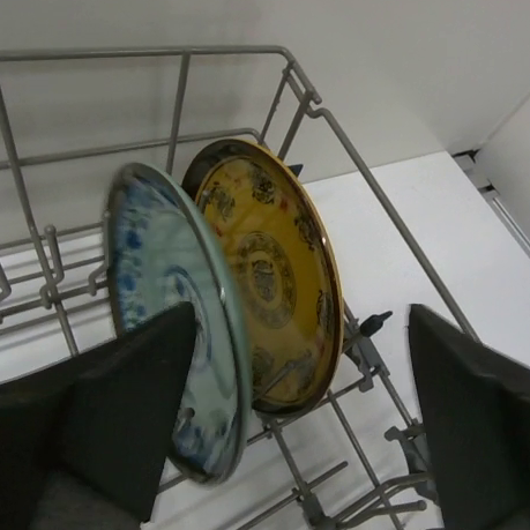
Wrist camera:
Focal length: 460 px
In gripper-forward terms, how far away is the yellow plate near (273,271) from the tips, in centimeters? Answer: 6.7
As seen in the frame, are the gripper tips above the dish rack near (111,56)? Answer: No
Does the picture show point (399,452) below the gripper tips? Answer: Yes
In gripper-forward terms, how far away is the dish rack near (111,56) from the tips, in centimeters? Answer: 13.1
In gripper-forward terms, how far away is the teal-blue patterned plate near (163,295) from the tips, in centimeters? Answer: 4.9
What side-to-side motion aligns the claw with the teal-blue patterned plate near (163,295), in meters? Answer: left by 0.071
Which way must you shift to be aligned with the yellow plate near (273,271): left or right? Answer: left
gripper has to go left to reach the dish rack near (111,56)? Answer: Yes
